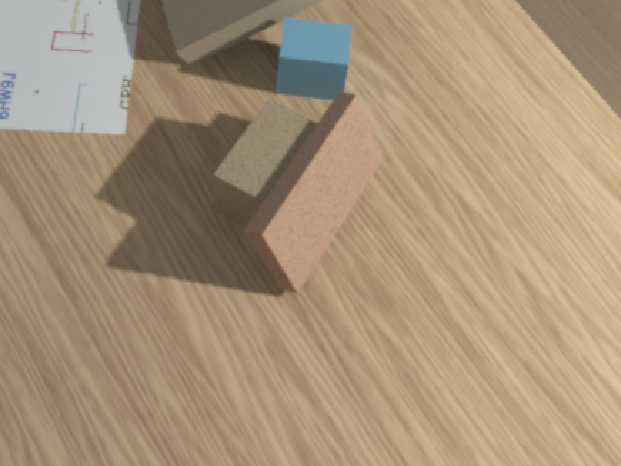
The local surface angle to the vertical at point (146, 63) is 90°.
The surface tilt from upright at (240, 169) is 90°.
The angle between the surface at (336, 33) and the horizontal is 0°.
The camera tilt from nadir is 28°.
